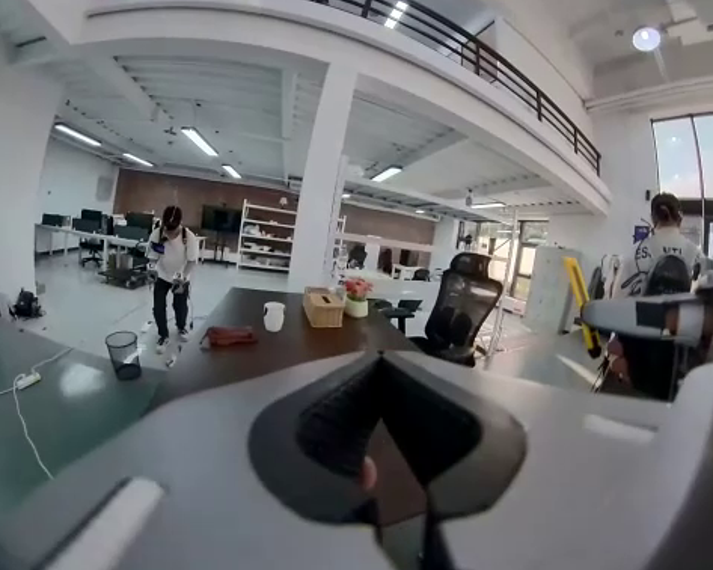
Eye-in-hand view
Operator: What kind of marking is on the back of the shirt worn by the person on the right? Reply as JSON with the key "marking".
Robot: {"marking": "dark lettering"}
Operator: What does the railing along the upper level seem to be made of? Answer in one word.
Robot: Metal
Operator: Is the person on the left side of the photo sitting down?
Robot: No, that person is standing.
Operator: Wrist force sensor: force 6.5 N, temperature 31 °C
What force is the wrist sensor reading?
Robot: 6.5 N
Operator: The table @ (255, 338) or the spot at (460, 55): which one is farther away from the camera?
Robot: The spot at (460, 55).
Operator: How far off is the spot at (425, 258) from whoever took this picture?
Robot: About 5.7 m.
